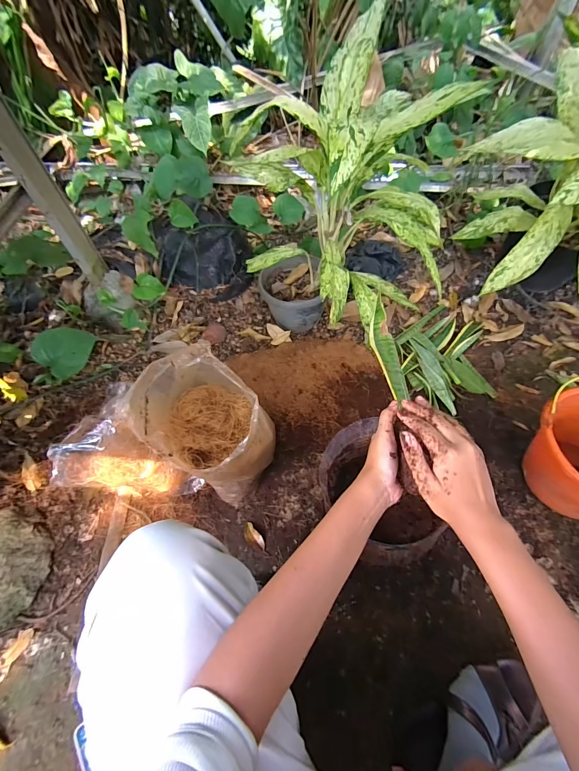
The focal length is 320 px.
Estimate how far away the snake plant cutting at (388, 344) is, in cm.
55.5
